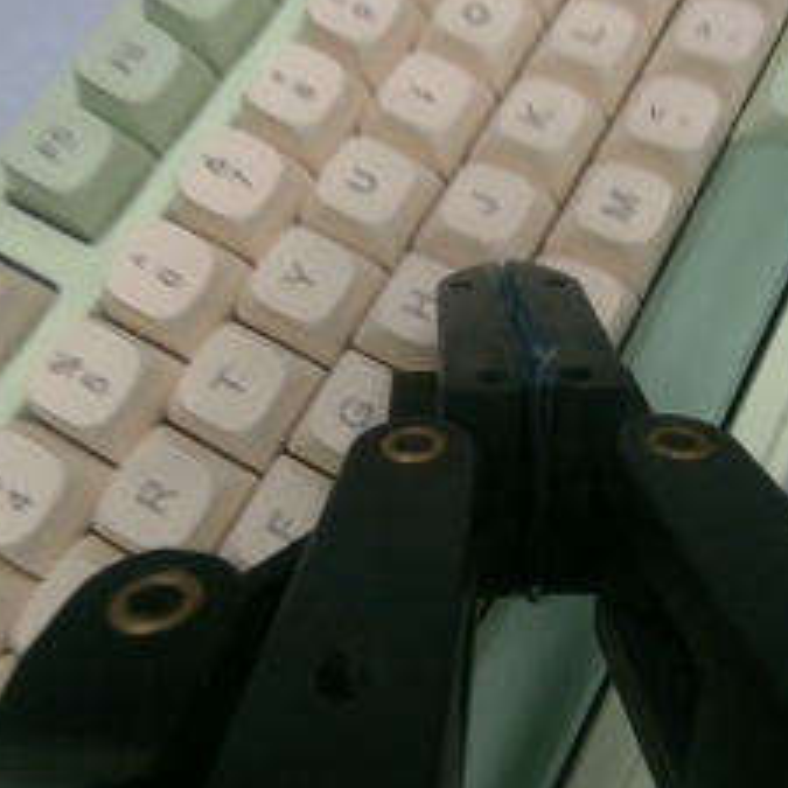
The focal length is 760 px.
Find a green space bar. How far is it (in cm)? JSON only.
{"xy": [716, 295], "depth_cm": 11.2}
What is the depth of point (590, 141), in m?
0.12
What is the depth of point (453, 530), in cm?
6.5
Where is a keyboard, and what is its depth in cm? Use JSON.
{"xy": [320, 131], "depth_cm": 12.4}
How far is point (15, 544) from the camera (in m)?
0.10
